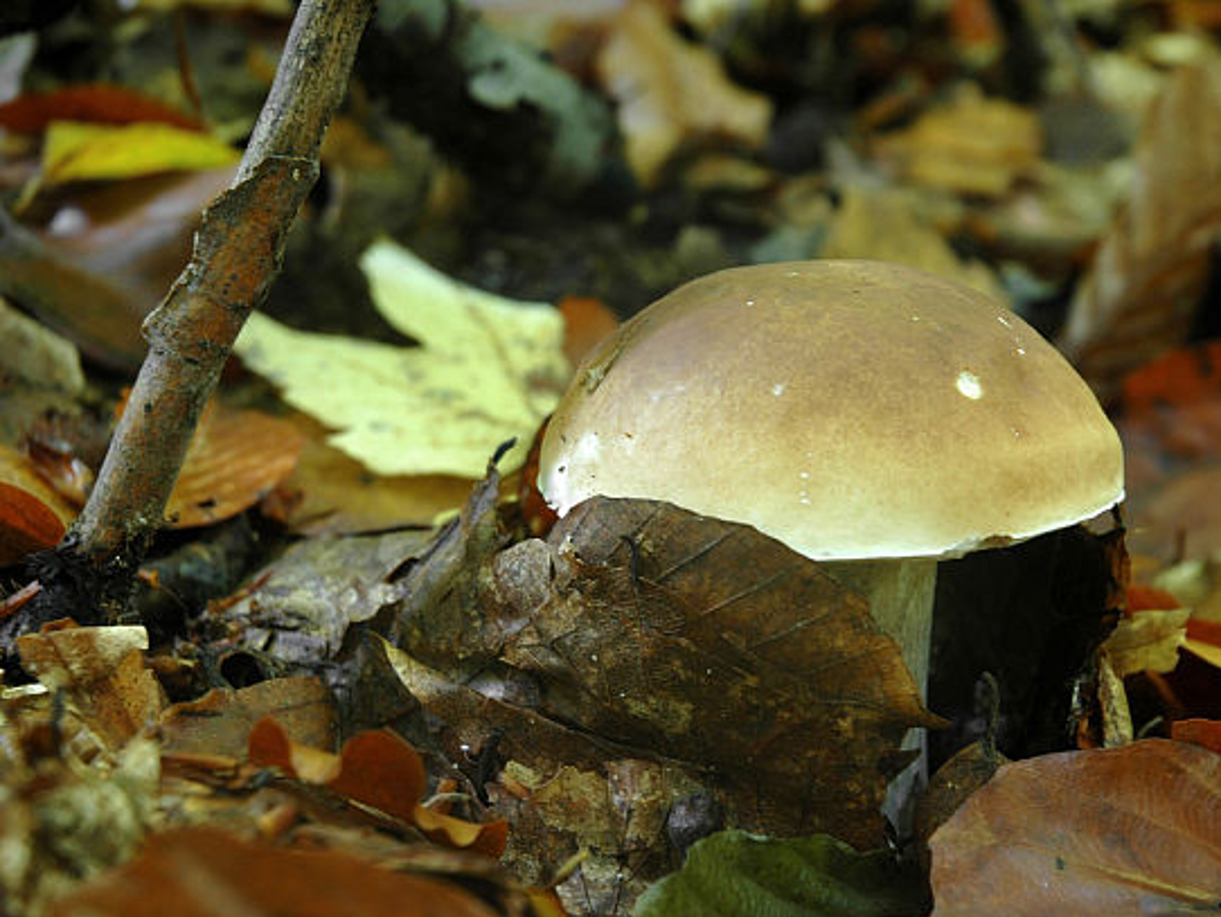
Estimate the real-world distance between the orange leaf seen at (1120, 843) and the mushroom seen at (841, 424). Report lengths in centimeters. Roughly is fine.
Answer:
8 centimeters
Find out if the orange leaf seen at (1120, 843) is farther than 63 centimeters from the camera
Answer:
no
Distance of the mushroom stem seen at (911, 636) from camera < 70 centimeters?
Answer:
yes
